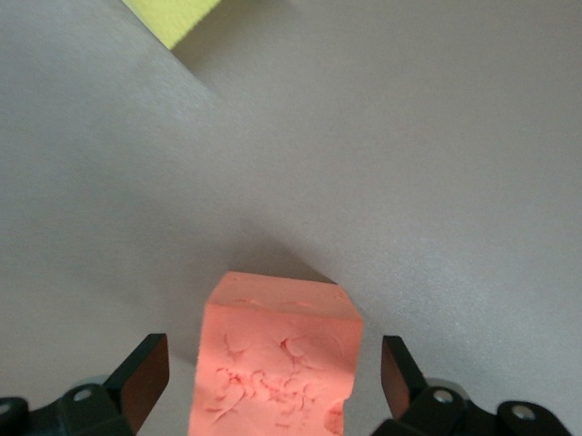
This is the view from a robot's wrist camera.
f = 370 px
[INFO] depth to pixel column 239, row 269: 196 mm
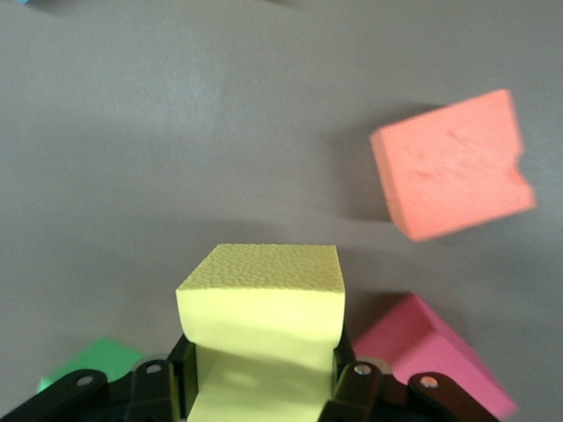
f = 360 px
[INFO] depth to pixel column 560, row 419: 242 mm
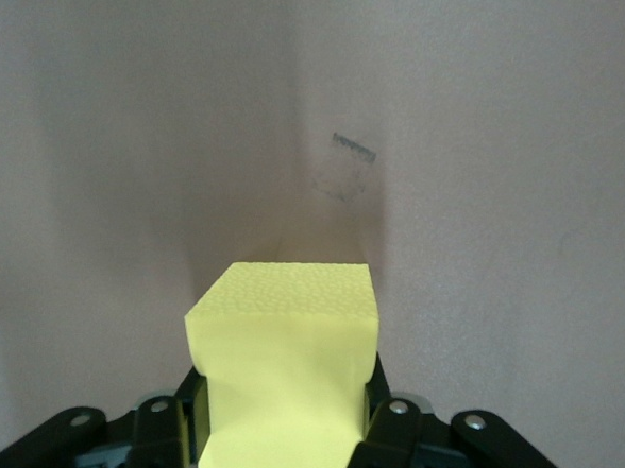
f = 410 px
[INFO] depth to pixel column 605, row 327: 180 mm
